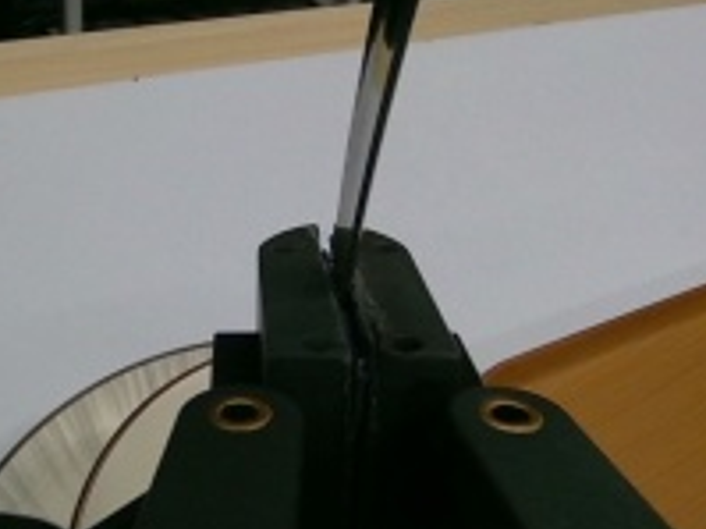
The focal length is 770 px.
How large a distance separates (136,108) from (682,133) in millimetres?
322

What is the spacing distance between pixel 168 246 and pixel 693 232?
26.1 centimetres

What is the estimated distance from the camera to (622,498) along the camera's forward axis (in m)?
0.06

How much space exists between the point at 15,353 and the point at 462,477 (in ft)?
0.77

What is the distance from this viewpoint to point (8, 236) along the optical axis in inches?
12.01

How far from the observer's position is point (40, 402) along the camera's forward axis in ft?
0.83

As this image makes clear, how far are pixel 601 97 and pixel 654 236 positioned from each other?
13.4 cm

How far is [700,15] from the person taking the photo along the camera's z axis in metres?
0.64

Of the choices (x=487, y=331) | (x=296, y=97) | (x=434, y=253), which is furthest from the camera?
(x=296, y=97)

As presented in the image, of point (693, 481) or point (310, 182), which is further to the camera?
point (310, 182)

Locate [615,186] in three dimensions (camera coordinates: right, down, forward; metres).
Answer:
(0.137, -0.042, 0.424)

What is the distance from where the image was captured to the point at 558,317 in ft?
1.11

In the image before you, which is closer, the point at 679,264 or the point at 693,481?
the point at 693,481

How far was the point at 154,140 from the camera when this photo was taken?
1.222ft

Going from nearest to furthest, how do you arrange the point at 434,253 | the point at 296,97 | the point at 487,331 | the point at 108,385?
1. the point at 108,385
2. the point at 487,331
3. the point at 434,253
4. the point at 296,97

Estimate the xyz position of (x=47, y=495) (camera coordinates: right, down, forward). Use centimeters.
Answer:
(-8.0, 6.1, 19.5)

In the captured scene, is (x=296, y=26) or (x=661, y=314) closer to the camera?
(x=661, y=314)

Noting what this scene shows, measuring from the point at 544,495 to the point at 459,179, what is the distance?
0.34 m

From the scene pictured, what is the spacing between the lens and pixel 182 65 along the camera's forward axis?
46.4 centimetres

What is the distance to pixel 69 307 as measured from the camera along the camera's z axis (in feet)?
0.93

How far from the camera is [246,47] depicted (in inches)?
19.48

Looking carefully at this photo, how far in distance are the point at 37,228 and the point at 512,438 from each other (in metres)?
0.28

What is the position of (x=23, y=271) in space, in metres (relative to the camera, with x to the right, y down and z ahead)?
(-0.131, 0.003, 0.293)
